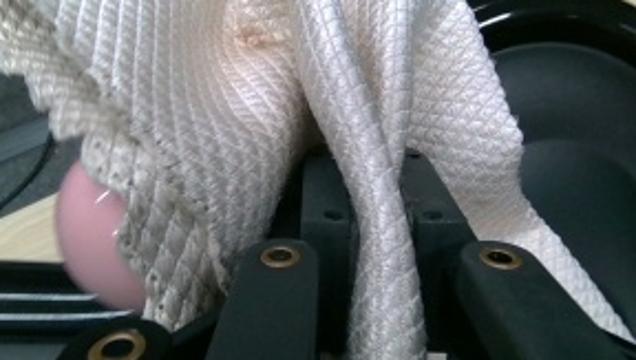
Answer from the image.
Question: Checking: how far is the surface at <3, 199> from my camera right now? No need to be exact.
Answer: 110 cm or so.

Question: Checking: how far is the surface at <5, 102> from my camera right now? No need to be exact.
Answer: 123 cm or so.

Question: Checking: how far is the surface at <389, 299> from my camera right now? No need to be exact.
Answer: 8 cm or so.

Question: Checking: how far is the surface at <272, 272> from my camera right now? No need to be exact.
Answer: 7 cm or so.

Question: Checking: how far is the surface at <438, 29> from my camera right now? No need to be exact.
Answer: 11 cm or so.

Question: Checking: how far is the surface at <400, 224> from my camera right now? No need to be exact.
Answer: 8 cm or so.

